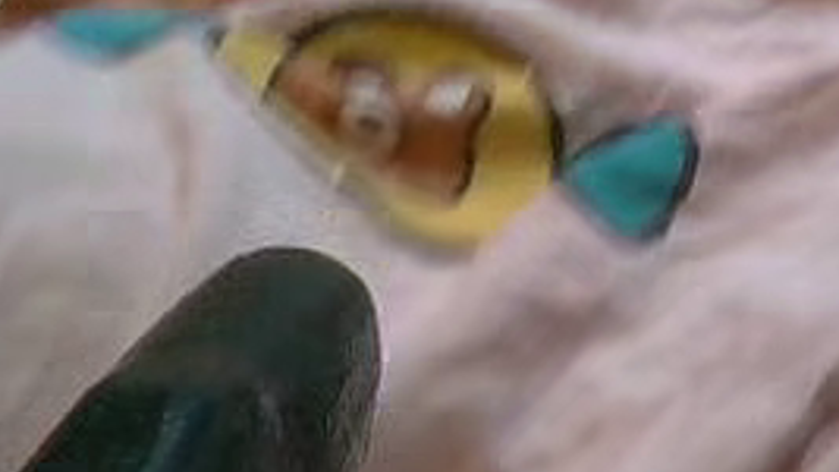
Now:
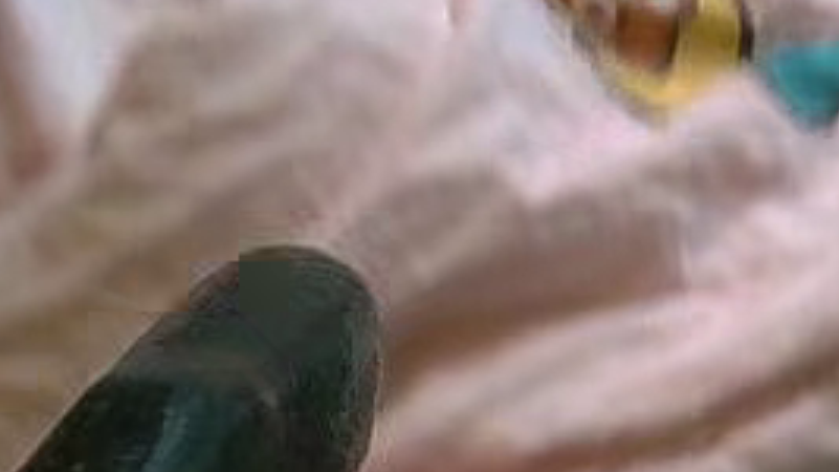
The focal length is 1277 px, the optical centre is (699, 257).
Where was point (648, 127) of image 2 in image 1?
[443, 275]
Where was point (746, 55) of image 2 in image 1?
[557, 153]
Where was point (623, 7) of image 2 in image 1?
[404, 117]
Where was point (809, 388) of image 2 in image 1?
out of view
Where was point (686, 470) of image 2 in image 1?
out of view
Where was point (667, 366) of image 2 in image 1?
out of view
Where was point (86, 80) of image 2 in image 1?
out of view
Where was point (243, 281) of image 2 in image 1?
on the gripper
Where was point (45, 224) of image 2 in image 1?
out of view
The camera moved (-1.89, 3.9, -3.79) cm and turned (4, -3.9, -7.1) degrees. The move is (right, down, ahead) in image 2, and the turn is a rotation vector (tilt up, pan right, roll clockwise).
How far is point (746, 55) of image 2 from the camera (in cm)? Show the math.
In image 1: (557, 153)
Lens distortion: small
With the camera's turn undone = (557, 153) rotated by (-4, 3.9, 7.1) degrees = (653, 231)
Shift in y = 231 - 55 = 176 px
Pixels from centre = 231 - 257 = -26 px
Depth = (focal length * move down - pixels from centre * move ahead) / shift = (1277 * 3.9 - (-26) * (-3.79)) / 176 = (4980.3 - 98.54) / 176 = 4881.76 / 176 = 27.7 cm
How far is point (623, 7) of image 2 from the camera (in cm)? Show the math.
In image 1: (404, 117)
Lens distortion: small
With the camera's turn undone = (404, 117) rotated by (-4, 3.9, 7.1) degrees = (509, 178)
Shift in y = 178 - 7 = 171 px
Pixels from centre = 178 - 257 = -79 px
Depth = (focal length * move down - pixels from centre * move ahead) / shift = (1277 * 3.9 - (-79) * (-3.79)) / 171 = (4980.3 - 299.41) / 171 = 4680.89 / 171 = 27.4 cm
